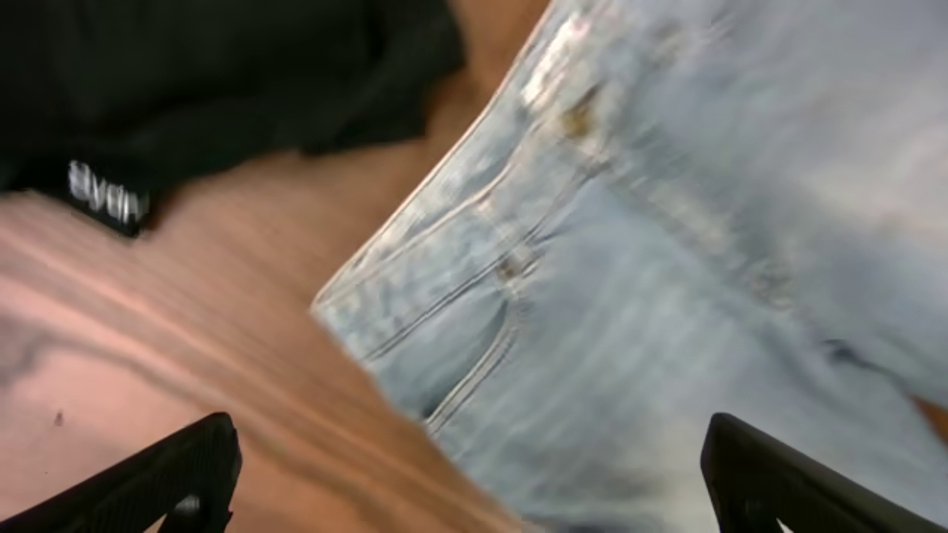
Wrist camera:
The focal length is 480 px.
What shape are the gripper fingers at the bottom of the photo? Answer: Tapered with rounded tips
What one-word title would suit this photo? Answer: Laundry
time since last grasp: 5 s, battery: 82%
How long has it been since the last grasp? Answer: It has been 5 seconds since the last grasp.
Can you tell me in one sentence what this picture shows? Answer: A pair of light blue jeans lies on a wooden surface near a piece of black fabric, with two dark gripper fingers reaching in from the bottom.
is the gripper right of the black garment at column 222, row 74
Answer yes or no. Answer: yes
